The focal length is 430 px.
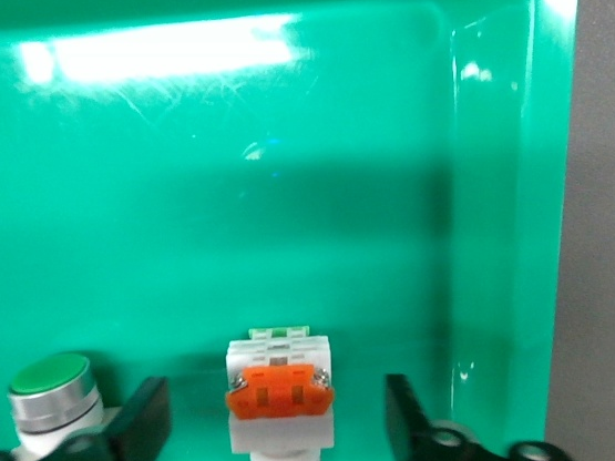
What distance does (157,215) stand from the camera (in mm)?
155

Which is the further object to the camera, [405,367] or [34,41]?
[405,367]

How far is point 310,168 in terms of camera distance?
153 mm

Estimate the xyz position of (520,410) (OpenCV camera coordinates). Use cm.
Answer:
(7.5, 6.4, 14.9)

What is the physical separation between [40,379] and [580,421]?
22.3 cm

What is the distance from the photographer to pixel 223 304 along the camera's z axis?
164mm

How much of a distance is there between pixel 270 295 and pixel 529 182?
96 mm

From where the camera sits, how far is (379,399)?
17.7 cm

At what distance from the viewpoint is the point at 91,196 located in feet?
0.498

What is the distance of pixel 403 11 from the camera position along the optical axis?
14.1 centimetres

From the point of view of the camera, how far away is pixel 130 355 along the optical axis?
0.168 meters

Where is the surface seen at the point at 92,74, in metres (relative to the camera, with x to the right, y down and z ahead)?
(-0.071, -0.051, 0.142)

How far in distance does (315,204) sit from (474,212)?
56 mm

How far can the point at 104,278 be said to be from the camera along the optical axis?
0.160 meters

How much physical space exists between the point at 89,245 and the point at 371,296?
0.352 feet

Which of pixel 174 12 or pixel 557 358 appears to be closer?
pixel 174 12

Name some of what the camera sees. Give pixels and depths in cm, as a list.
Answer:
- green cap (50, 371): 15.5 cm
